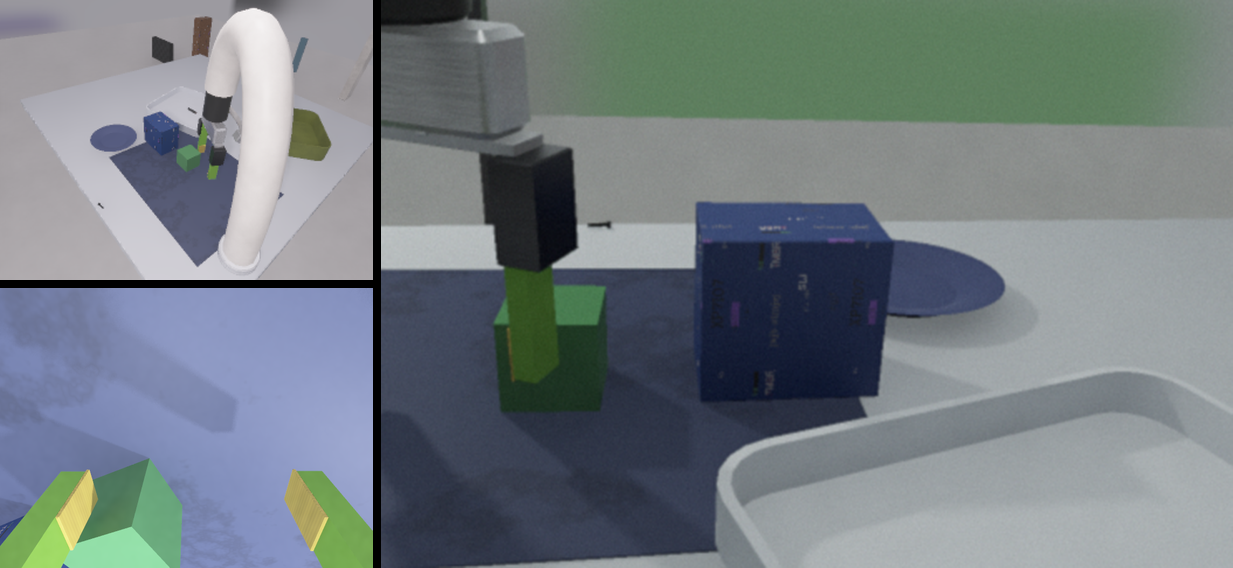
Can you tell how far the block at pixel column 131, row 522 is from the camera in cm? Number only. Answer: 9.8
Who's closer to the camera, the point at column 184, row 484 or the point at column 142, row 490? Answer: point at column 142, row 490
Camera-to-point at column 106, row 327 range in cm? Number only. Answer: 10.0
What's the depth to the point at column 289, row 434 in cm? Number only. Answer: 12.9
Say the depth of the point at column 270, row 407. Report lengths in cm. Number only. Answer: 12.0
